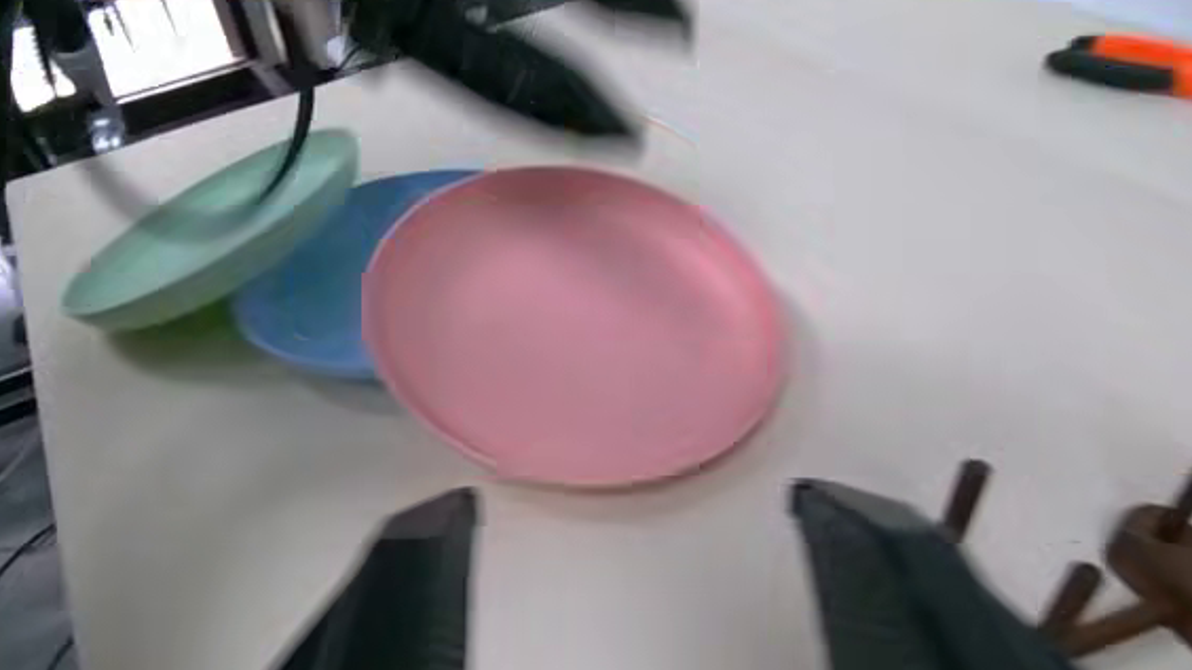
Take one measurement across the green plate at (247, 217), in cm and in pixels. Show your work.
Actual span ≈ 15.9 cm
Opposite edges: (80, 320), (356, 151)
Span in the image = √((356 - 80)² + (320 - 151)²) = 324 px
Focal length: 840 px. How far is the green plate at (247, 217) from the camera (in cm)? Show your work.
Depth = focal length · actual span / span in the image = 840 · 15.9 / 324 = 41.2 cm
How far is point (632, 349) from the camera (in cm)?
37.8
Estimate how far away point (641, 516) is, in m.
0.32
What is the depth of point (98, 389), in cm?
41.1
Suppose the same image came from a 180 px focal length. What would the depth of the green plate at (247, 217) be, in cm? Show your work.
Depth = focal length · actual span / span in the image = 180 · 15.9 / 324 = 8.8 cm
